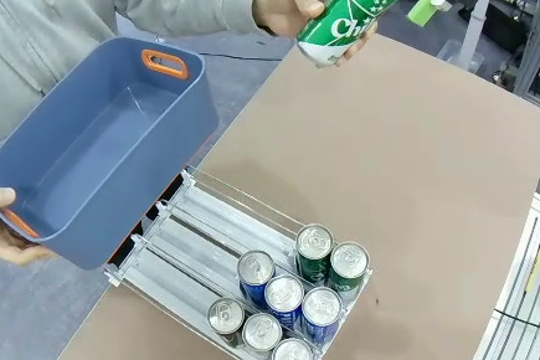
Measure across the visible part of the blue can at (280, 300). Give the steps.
True size ≈ 4.5 cm
Edges: (266, 298), (300, 303)
Size in the image = √((300 − 266)² + (303 − 298)²) = 34 px
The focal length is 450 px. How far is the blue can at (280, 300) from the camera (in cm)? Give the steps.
Depth = focal length × true size / size in the image = 450 × 4.5 / 34 = 59.6 cm
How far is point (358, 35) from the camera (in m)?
0.414
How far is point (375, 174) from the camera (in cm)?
78.7
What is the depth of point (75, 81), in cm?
57.9
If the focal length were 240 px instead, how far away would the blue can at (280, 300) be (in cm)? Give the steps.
Depth = focal length × true size / size in the image = 240 × 4.5 / 34 = 31.8 cm
